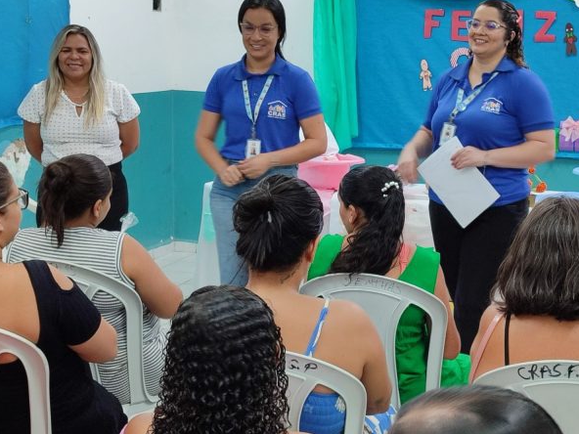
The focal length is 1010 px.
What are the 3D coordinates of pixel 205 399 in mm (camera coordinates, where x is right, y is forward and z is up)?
(-127, 1531, -277)

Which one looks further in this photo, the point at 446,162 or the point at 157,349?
the point at 446,162

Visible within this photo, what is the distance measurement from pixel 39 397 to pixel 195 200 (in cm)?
475

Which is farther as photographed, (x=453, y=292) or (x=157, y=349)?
(x=453, y=292)

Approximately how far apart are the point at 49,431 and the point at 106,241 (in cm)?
60

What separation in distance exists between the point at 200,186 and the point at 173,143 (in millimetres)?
346

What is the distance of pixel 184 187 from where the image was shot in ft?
23.0

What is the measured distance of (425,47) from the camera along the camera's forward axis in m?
6.30

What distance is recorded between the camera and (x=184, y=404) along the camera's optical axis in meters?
1.54

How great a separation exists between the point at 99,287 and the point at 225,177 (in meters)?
1.22

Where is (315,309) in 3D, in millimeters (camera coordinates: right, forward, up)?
(54, 2098, -193)

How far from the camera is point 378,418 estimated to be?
2303 millimetres

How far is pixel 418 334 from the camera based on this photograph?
8.53ft

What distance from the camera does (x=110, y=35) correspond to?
6.15 metres

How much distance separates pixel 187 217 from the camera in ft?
23.1

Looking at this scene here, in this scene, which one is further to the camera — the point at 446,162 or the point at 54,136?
the point at 54,136

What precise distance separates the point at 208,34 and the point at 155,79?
1.58ft

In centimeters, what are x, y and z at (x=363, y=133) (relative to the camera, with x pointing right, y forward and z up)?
(48, 656, 55)

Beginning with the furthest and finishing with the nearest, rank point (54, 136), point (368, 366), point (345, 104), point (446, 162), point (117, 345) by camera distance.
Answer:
1. point (345, 104)
2. point (54, 136)
3. point (446, 162)
4. point (117, 345)
5. point (368, 366)

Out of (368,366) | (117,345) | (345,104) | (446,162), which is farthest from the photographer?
(345,104)

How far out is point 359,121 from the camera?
21.5 ft

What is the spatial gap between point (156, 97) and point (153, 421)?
17.2ft

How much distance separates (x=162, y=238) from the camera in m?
6.92
